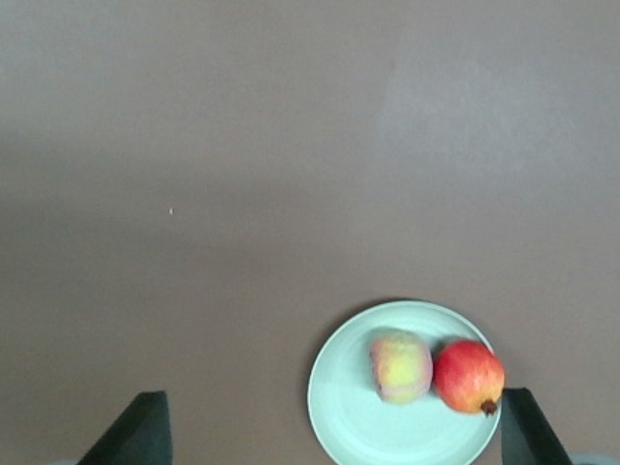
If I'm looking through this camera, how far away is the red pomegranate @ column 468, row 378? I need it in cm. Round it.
60 cm

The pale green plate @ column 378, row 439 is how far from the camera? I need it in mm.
677 mm

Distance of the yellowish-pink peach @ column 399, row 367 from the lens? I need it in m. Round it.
0.61 m

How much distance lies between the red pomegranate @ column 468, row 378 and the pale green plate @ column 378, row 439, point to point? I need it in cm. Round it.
15 cm

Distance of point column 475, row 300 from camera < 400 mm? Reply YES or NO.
NO

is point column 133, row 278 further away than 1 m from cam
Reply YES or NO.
NO

